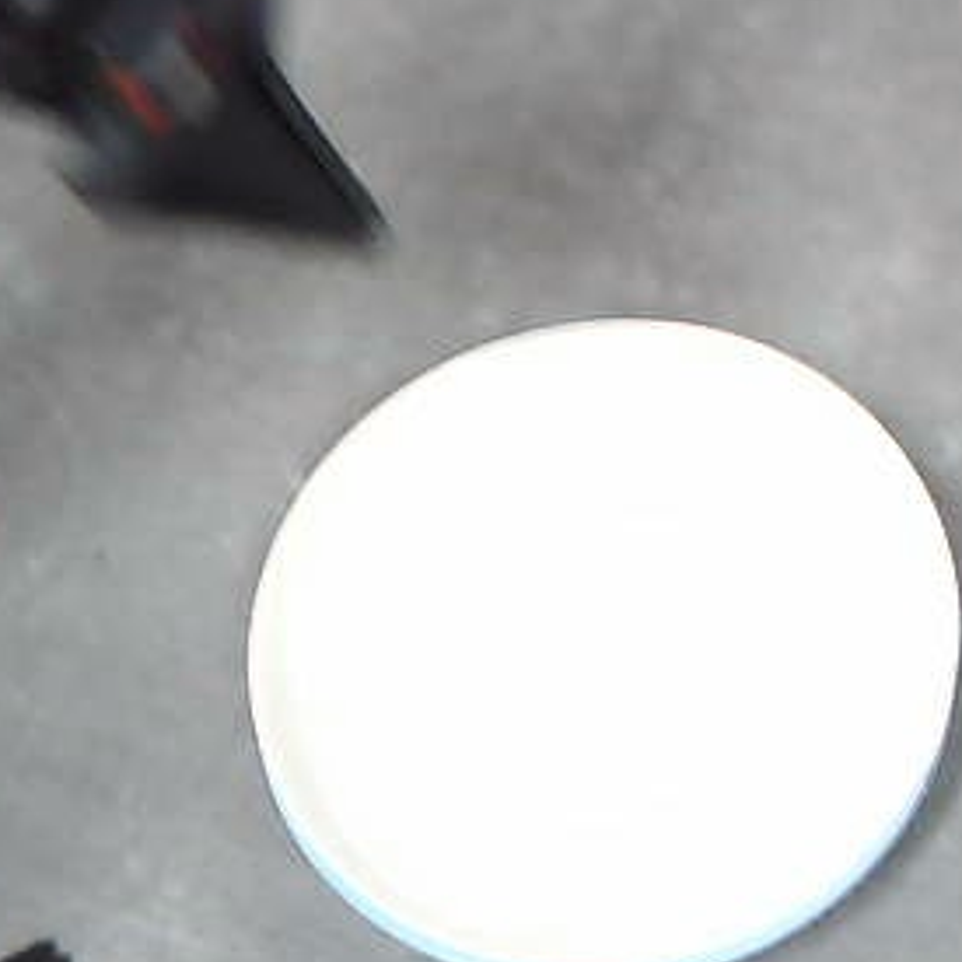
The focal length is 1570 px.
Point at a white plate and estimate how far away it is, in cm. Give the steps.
Location: (610, 617)
Opposite edges: (250, 654), (956, 654)
Apparent size = 956 - 250 = 706 px
Physical size: about 20.6 cm
Depth = focal length * physical size / apparent size = 1570 * 20.6 / 706 = 45.8 cm
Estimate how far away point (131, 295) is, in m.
0.57
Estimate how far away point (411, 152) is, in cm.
59.7
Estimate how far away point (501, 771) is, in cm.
45.8
